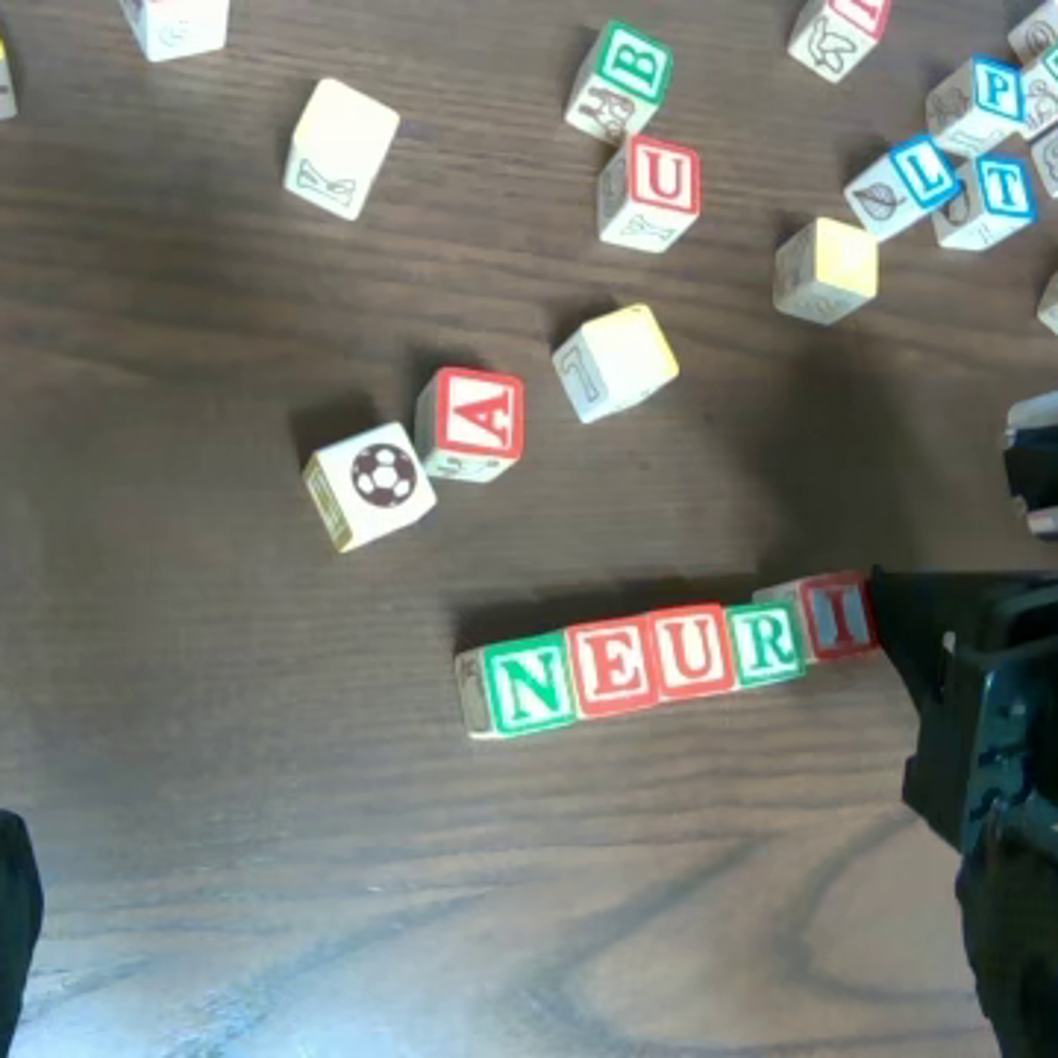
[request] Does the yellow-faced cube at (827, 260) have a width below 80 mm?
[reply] Yes.
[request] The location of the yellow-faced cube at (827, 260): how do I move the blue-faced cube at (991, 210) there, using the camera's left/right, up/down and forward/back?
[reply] 89 mm to the left, 34 mm down, 40 mm back.
